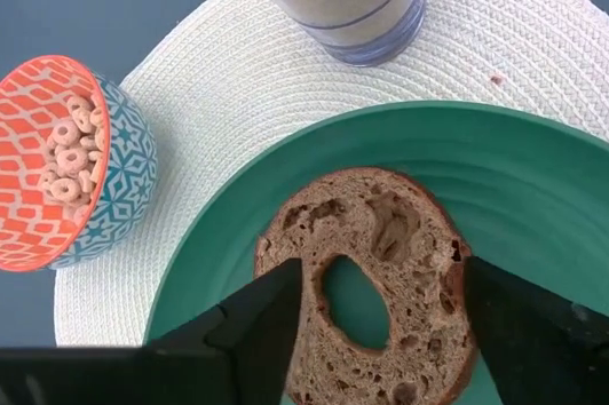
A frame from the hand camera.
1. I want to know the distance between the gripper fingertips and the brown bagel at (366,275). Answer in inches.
1.9 in
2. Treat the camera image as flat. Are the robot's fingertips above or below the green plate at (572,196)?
below
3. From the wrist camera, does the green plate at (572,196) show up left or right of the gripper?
right
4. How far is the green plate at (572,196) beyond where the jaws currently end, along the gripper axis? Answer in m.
0.039 m
